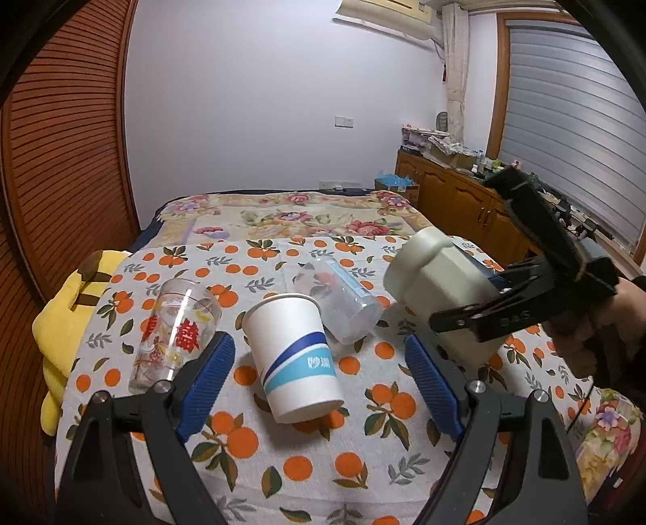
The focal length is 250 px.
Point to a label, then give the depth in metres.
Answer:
(351,278), 0.243 metres

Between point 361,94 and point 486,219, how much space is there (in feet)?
4.83

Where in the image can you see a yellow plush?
(69, 307)

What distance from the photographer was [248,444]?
0.478 ft

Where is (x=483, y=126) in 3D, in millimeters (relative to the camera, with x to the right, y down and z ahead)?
(1384, -1219, 1527)

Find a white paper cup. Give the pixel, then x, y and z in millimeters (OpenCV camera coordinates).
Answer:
[295, 355], at (-17, 58, 158)

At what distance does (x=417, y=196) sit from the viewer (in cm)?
196.0

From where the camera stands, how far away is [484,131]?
1526 mm

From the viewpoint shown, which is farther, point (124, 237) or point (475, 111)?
point (475, 111)

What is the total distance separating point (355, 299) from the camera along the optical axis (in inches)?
8.54

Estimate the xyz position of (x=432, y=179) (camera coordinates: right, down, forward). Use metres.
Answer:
(0.896, -0.714, 1.770)

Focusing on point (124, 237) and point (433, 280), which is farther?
point (124, 237)

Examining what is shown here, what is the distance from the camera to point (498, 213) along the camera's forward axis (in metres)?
1.22

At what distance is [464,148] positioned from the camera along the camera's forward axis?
163.3 cm

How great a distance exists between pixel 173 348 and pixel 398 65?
2568 mm

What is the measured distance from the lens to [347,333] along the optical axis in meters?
0.22

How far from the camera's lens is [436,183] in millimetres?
1727

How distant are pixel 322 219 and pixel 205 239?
53.5 cm

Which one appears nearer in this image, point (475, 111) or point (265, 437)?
point (265, 437)

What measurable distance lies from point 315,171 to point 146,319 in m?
2.10
